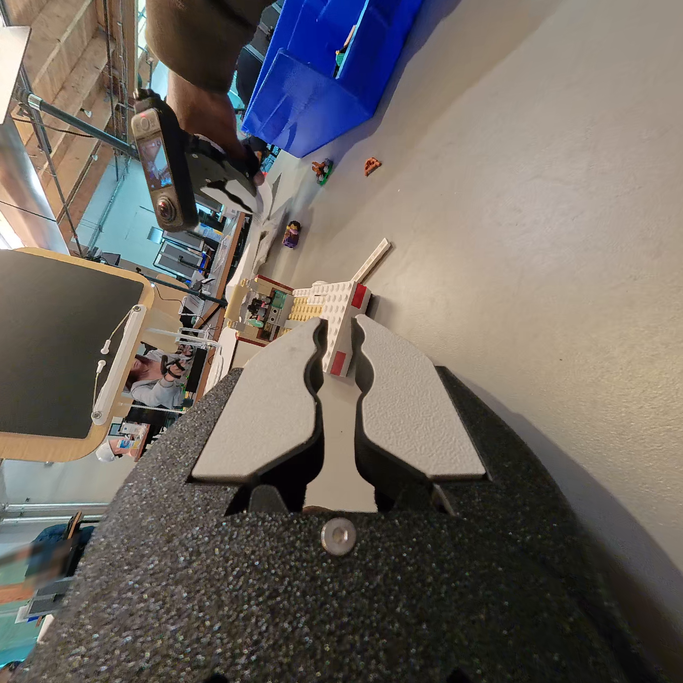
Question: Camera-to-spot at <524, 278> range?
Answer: Along the camera's viewing axis, the spot at <524, 278> is 0.122m out.

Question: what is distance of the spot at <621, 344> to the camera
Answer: The range from the camera to the spot at <621, 344> is 0.091m.

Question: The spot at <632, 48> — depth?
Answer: In this image, the depth of the spot at <632, 48> is roughly 0.112m.

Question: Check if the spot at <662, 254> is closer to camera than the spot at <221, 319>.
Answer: yes

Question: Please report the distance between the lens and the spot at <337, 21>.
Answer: The camera sees the spot at <337, 21> at a depth of 0.438m.

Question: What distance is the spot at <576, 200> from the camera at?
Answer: Relative to the camera, the spot at <576, 200> sits at a depth of 0.114m.

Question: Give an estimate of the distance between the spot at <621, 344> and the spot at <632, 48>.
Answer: The straight-line distance between the spot at <621, 344> and the spot at <632, 48> is 0.120m.

